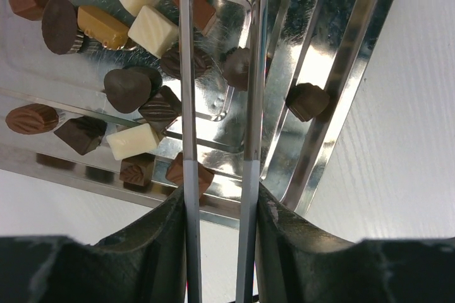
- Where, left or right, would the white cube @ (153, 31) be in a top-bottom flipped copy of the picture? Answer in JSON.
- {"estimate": "left"}
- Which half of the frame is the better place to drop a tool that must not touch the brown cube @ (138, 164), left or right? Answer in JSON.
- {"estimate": "right"}
